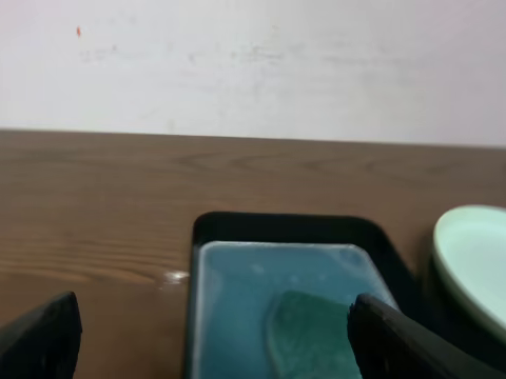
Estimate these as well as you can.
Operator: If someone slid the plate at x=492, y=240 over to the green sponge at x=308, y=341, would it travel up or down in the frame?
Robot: down
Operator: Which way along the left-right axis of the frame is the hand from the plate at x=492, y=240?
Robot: left
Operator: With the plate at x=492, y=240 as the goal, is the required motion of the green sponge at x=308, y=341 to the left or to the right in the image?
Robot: right
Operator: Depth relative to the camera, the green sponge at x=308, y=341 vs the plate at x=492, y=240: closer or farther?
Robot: closer
